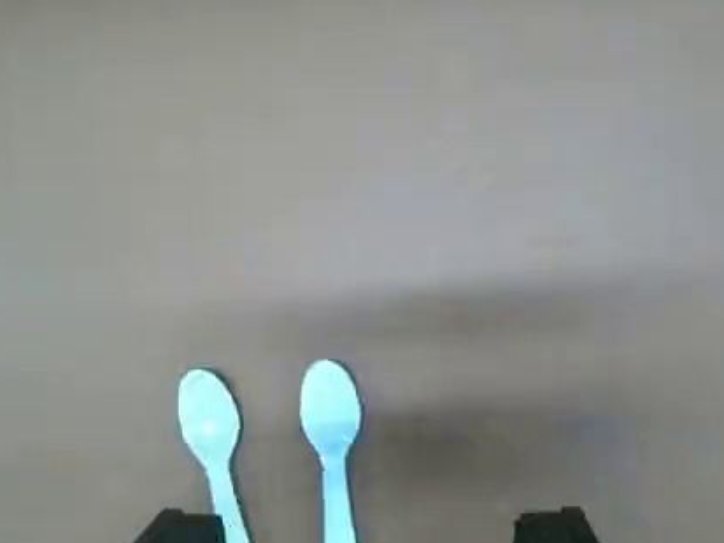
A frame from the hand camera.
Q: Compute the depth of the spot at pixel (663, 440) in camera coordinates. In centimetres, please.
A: 35.7 centimetres
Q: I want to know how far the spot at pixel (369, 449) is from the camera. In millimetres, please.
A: 379 millimetres
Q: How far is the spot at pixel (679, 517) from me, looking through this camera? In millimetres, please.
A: 356 millimetres
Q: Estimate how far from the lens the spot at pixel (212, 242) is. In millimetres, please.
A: 390 millimetres
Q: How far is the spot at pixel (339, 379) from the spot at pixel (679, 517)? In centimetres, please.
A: 20.5 centimetres
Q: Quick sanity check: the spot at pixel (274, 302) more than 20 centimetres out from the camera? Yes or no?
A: Yes
